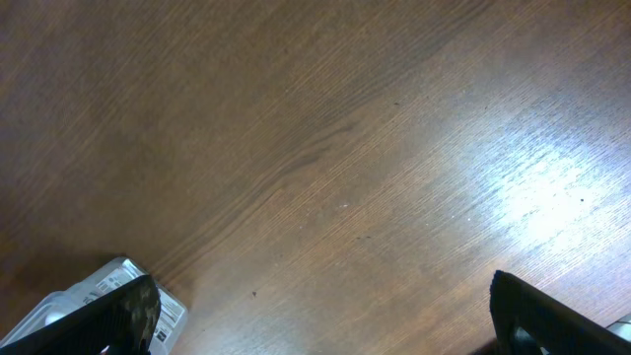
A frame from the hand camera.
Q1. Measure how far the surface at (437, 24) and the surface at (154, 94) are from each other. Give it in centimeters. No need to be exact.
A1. About 29cm.

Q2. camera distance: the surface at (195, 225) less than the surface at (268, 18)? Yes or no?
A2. No

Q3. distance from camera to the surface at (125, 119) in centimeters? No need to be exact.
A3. 34cm.

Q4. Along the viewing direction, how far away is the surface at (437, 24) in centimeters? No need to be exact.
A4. Somewhere near 30cm.

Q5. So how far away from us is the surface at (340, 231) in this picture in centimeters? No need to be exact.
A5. Maybe 36cm.

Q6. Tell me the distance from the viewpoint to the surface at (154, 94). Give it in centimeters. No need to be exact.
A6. I'd say 33cm.

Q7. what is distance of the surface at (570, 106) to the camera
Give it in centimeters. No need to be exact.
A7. It's roughly 31cm from the lens.

